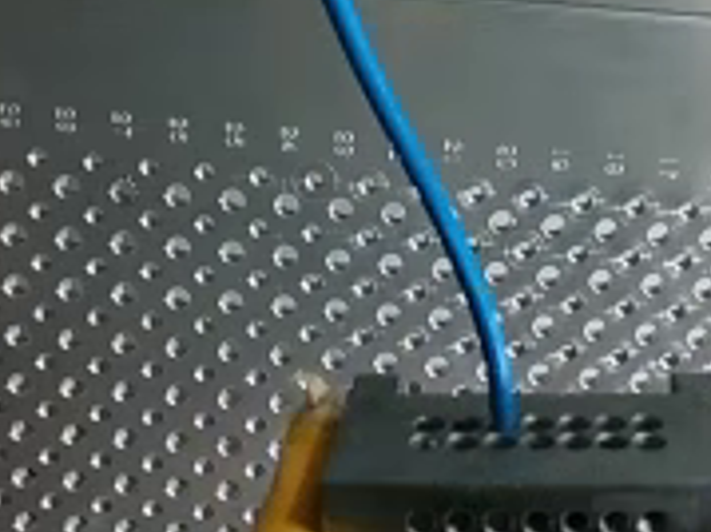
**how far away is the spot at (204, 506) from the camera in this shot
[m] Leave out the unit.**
0.495

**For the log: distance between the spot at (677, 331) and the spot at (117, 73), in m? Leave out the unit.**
0.227

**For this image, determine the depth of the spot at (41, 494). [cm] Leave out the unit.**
49.9

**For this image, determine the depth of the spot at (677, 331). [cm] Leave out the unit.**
44.7

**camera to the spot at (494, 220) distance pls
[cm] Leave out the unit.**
44.5

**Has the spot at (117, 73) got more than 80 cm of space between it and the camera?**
No

